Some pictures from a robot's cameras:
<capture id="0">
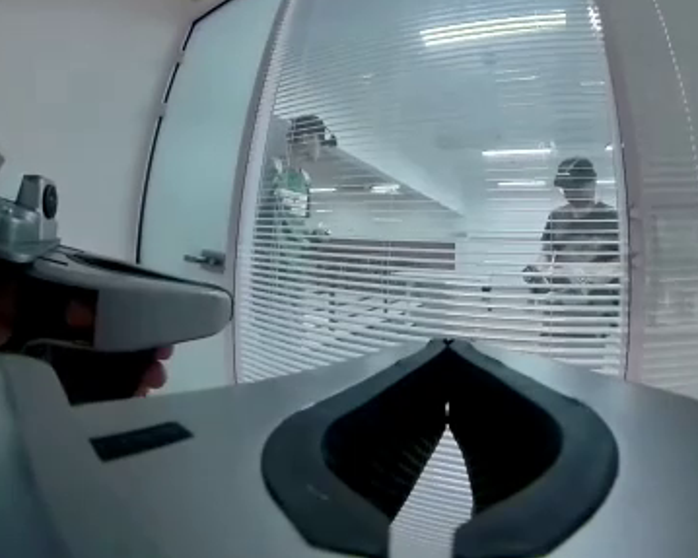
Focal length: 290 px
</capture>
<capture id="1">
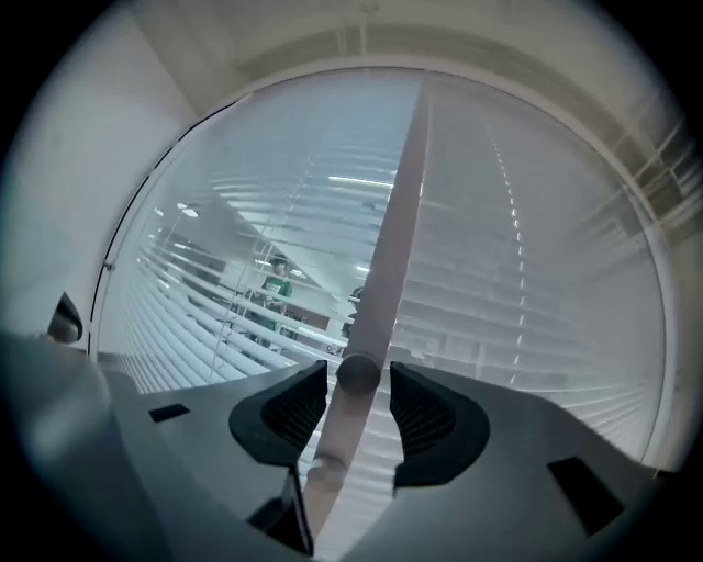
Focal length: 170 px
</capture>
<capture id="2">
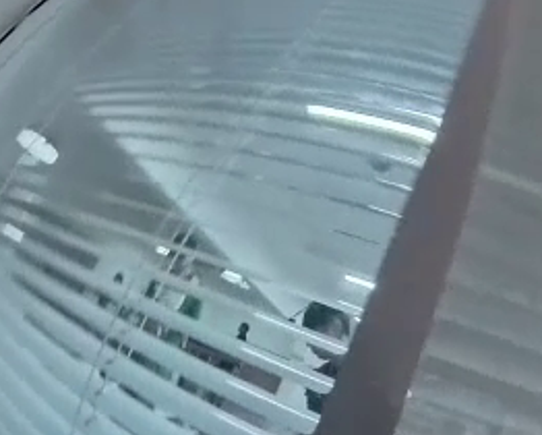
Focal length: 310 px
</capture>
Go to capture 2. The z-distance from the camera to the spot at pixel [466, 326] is 11.5 cm.
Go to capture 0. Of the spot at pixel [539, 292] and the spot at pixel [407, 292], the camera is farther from the spot at pixel [407, 292].
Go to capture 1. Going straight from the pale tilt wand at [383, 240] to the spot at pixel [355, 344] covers 9.3 cm.
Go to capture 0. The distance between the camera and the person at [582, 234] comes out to 41.0 cm.
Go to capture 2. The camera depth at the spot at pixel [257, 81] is 27.2 cm.
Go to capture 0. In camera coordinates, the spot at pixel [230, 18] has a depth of 100.9 cm.
